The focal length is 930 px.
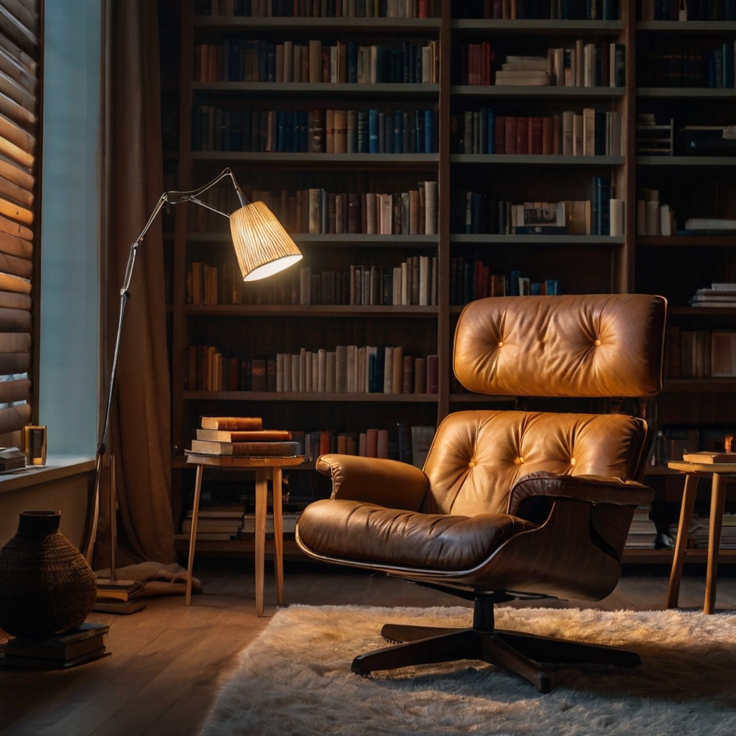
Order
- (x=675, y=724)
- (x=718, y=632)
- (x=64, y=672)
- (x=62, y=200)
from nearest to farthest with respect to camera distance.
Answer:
(x=675, y=724) < (x=64, y=672) < (x=718, y=632) < (x=62, y=200)

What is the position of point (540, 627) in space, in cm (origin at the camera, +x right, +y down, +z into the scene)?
(52, 78, 281)

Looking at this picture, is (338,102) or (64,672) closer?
(64,672)

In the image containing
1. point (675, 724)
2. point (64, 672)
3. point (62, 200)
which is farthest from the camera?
point (62, 200)

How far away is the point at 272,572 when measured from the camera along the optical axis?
382 cm

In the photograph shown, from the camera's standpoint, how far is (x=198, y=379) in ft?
12.9

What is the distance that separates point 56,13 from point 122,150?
1.84ft

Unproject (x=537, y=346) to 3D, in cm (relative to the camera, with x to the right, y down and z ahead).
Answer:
(50, -6, 277)

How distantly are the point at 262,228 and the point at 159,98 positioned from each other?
1213 millimetres

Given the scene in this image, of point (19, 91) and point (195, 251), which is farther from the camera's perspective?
point (195, 251)

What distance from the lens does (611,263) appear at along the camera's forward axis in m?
4.16

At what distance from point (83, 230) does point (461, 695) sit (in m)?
2.41

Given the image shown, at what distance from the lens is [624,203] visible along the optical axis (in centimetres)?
391

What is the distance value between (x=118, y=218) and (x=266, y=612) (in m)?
1.66

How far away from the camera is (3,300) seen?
301 centimetres

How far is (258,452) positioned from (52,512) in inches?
29.0

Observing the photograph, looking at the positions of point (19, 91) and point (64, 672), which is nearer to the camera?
point (64, 672)

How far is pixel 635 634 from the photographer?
2748 millimetres

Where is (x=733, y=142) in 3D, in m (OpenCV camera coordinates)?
(1.52, -0.94, 3.88)

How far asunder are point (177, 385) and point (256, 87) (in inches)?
50.8

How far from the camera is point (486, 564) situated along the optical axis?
80.7 inches

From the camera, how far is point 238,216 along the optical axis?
306cm

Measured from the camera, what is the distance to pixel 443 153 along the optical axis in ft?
12.7
